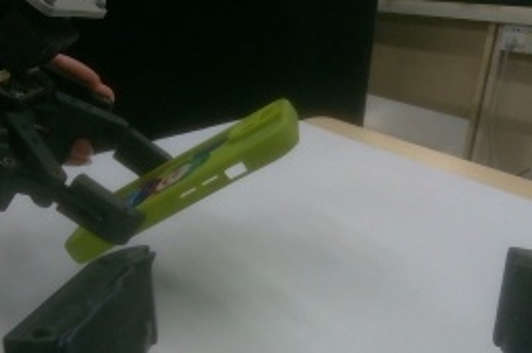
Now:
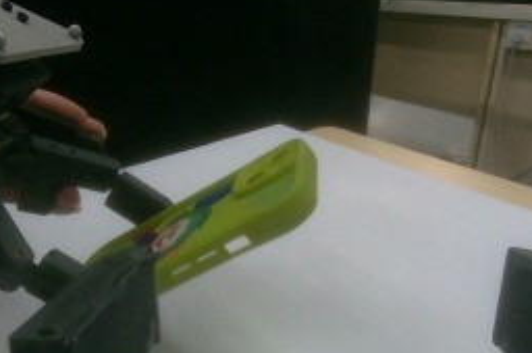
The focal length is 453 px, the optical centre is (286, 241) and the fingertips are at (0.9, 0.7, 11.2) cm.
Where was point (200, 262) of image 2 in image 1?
[204, 185]
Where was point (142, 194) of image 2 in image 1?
[147, 148]
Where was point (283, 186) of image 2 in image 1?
[271, 127]
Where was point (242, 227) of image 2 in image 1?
[239, 156]
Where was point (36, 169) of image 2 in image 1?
[57, 119]
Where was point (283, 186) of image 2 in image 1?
[271, 127]
